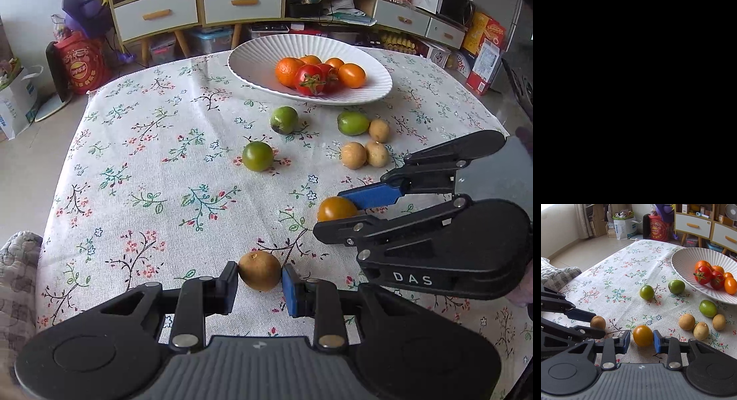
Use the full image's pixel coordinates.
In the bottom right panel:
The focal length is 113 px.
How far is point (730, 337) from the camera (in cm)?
14.1
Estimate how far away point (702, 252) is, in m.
0.254
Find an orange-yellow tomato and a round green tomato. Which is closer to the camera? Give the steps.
Orange-yellow tomato: at (643, 335), depth ≈ 14.4 cm
Round green tomato: at (646, 292), depth ≈ 19.7 cm
Compare the depths: 14.4 < 19.7
Closer: orange-yellow tomato
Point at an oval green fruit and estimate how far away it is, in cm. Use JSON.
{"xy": [708, 308], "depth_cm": 16.0}
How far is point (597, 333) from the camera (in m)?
0.148
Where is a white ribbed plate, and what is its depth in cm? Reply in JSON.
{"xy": [687, 256], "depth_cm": 24.7}
